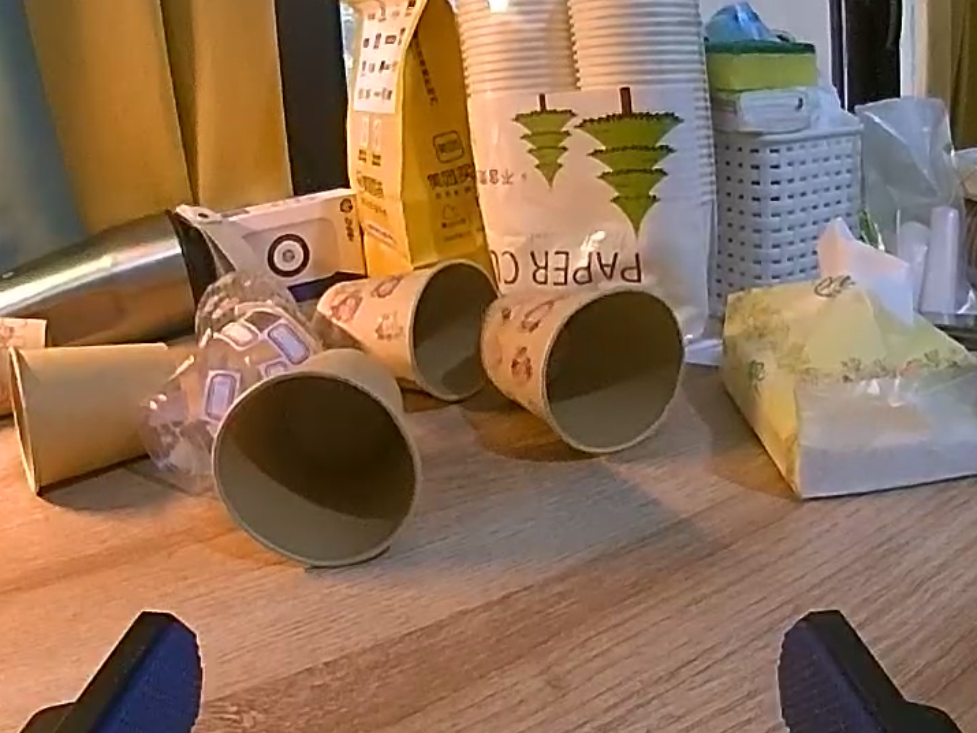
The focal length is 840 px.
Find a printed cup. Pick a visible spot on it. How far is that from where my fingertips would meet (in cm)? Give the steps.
Where the fingertips would meet: at (495, 620), depth ≈ 12.9 cm
Printed cup: at (585, 368), depth ≈ 38.2 cm
Ahead = object depth − fingertip depth = 38.2 − 12.9 = 25.3 cm
Right of the fingertips ≈ 4.3 cm
Down from the fingertips ≈ -4.6 cm
Straight-line distance = √(ahead² + right² + down²) = √(25.3² + 4.3² + (-4.6)²) = 26.1 cm
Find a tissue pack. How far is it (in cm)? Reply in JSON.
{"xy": [865, 389], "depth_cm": 29.7}
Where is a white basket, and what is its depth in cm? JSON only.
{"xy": [783, 190], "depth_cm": 44.8}
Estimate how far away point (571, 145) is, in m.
0.438
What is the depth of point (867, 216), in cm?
46.3
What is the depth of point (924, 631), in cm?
23.0
